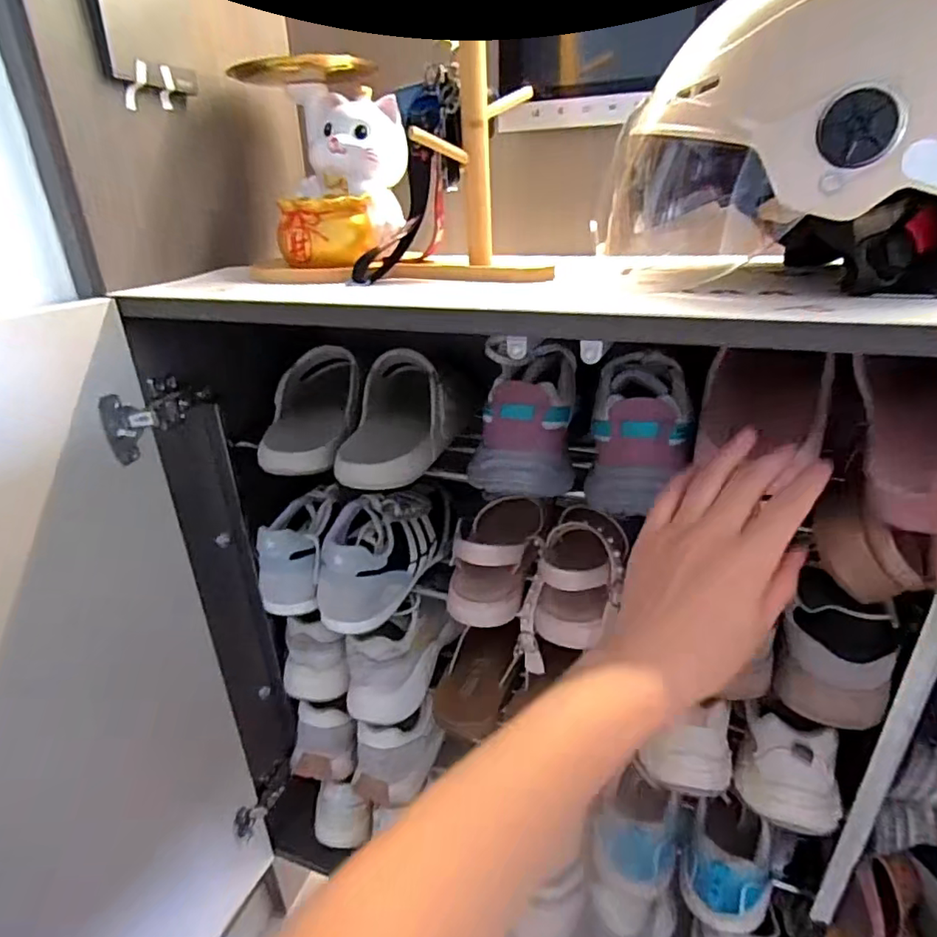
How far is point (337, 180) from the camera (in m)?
0.45
